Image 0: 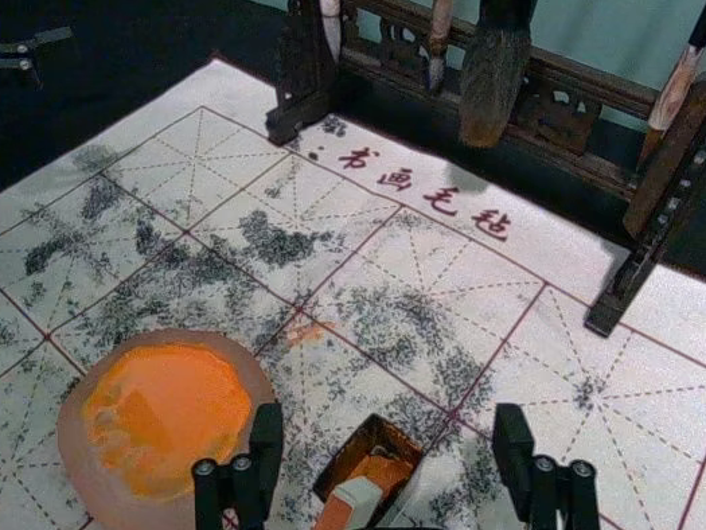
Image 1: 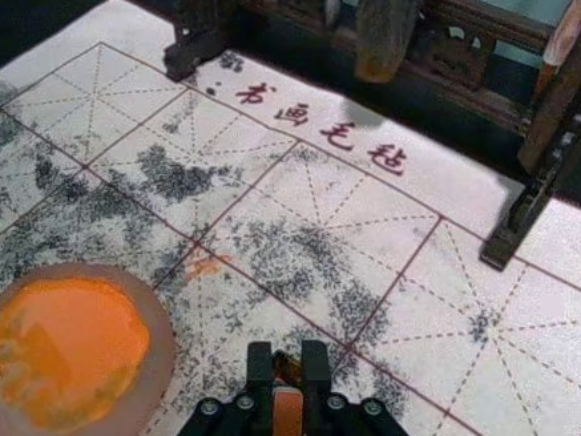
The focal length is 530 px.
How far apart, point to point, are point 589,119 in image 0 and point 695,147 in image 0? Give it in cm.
5.2 cm
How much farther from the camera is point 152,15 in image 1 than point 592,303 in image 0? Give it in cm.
14.6 cm
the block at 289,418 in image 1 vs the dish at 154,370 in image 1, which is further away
The dish
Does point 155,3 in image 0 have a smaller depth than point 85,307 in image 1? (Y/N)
N
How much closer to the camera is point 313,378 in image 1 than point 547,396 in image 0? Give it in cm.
10.6 cm
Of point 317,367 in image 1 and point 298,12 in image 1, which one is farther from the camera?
Point 298,12 in image 1
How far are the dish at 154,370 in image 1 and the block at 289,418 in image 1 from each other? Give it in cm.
11.0 cm
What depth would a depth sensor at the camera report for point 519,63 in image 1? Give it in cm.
38.8 cm
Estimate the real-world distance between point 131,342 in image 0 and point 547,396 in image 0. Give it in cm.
21.0 cm
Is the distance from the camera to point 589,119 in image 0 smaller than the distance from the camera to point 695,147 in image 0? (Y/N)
N
